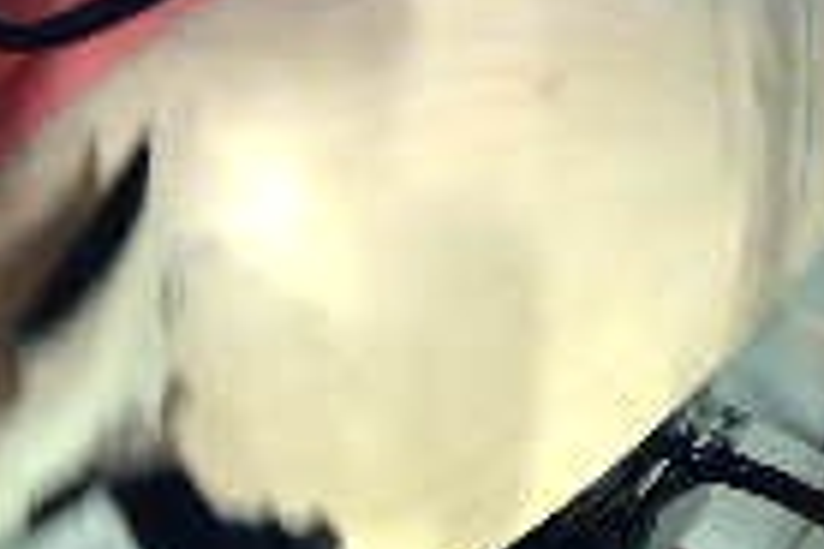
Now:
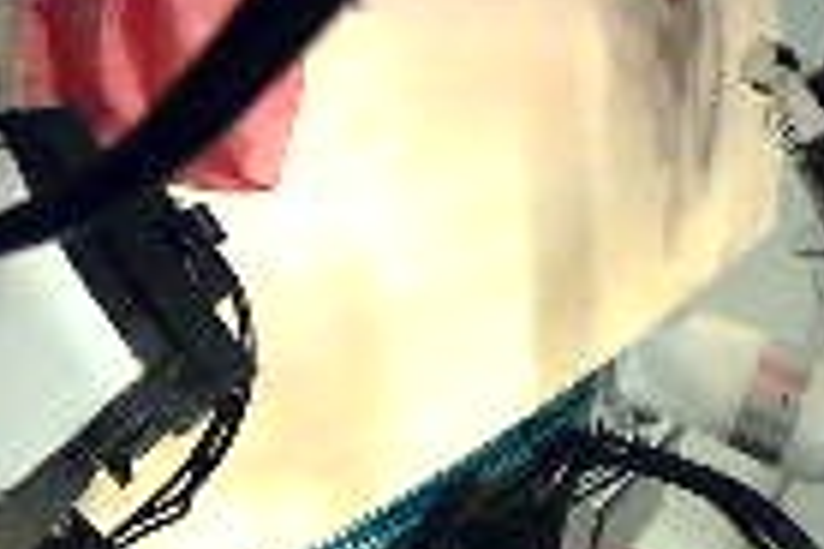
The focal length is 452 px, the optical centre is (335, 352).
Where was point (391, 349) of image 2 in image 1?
[553, 366]
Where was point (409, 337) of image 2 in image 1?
[571, 351]
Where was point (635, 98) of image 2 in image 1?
[761, 80]
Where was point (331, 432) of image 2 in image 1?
[479, 470]
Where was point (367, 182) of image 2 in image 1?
[552, 154]
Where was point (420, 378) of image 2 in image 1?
[574, 399]
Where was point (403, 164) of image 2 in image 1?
[587, 134]
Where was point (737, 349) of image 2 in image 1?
out of view
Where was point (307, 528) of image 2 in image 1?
out of view
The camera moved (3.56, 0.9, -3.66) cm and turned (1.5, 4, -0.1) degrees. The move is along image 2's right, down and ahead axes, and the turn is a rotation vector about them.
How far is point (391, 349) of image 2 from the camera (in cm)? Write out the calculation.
Match in image 1: (553, 366)
Lens distortion: too large to triangulate
Depth ≈ 16.8 cm
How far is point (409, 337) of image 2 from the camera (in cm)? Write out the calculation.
Match in image 1: (571, 351)
Lens distortion: too large to triangulate
Depth ≈ 17.1 cm
